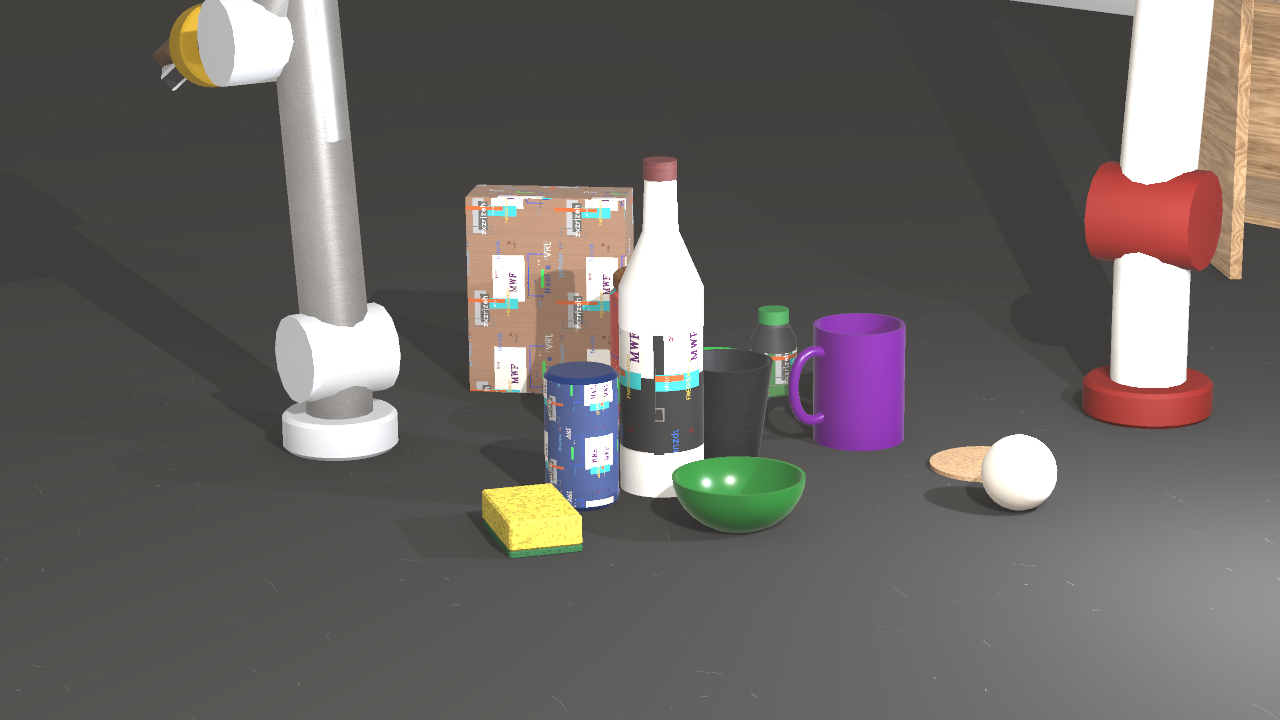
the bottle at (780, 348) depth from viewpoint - 2.91 meters
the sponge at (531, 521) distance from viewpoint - 2.49 meters
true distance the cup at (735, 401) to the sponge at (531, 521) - 0.31 meters
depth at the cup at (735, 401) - 2.72 meters
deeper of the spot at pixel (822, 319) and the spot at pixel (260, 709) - The spot at pixel (822, 319)
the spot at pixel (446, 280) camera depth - 3.48 meters
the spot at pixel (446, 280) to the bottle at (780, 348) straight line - 0.68 meters
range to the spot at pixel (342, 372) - 2.76 meters
